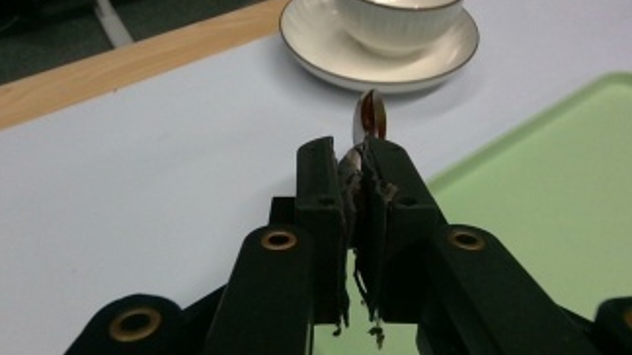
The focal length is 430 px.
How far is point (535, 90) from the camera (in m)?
0.379
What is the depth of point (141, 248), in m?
0.269
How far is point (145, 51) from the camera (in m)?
0.448
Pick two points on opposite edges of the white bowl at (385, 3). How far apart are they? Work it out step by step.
True size ≈ 10.0 cm
Edges: (336, 3), (461, 3)
Apparent size = 461 − 336 = 125 px
